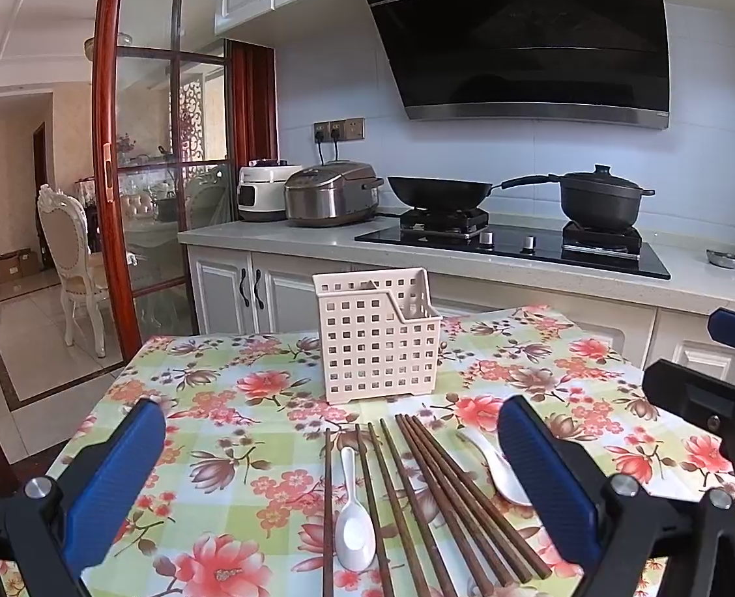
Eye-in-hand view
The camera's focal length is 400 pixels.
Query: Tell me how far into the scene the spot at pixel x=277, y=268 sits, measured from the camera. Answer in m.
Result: 1.184 metres
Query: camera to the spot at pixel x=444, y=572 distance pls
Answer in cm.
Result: 25.4 centimetres
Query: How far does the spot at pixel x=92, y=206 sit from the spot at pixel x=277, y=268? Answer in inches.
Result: 165.7 inches
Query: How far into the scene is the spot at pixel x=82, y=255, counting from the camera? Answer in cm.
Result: 194.2 centimetres
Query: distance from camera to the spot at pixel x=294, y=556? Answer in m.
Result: 0.273 metres
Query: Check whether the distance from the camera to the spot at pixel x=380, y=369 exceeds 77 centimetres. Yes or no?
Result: no
